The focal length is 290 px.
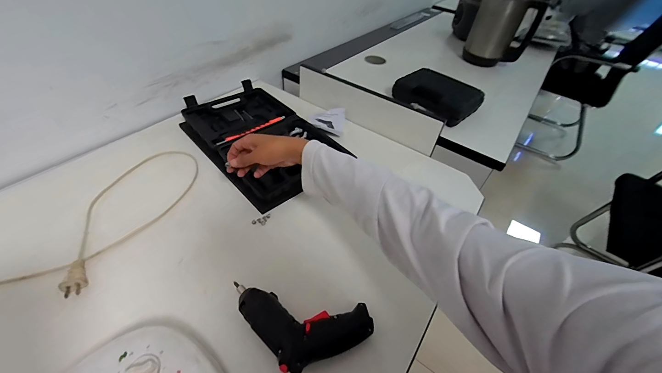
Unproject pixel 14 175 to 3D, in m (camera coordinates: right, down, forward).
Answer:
(-0.588, -0.021, 0.536)

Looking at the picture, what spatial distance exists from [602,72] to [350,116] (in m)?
2.046

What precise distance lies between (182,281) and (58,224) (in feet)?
0.942

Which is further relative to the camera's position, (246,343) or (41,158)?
(41,158)

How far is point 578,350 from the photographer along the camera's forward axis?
0.205 m

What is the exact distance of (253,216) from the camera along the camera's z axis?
0.504m

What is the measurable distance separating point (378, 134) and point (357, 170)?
0.368 m

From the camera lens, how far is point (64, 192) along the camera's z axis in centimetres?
54.7

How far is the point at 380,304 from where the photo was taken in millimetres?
406

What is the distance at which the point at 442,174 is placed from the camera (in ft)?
2.186

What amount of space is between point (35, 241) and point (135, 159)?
0.705ft

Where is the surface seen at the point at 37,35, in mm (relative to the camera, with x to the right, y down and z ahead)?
(-551, -283, 540)

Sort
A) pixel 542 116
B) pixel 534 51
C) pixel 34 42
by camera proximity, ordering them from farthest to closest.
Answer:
pixel 542 116
pixel 534 51
pixel 34 42

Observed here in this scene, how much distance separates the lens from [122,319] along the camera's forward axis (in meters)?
0.379

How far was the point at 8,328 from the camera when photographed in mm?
344

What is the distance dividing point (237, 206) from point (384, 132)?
400 millimetres

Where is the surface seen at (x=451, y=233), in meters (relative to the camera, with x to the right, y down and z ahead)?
(0.124, 0.048, 0.298)

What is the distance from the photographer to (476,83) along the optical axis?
1203 mm

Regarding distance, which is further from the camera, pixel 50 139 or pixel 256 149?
pixel 50 139

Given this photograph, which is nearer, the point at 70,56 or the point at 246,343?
the point at 246,343

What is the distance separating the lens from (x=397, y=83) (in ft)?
2.661

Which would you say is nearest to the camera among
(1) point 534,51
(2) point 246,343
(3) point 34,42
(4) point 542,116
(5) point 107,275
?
(2) point 246,343

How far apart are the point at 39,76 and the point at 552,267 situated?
0.849m
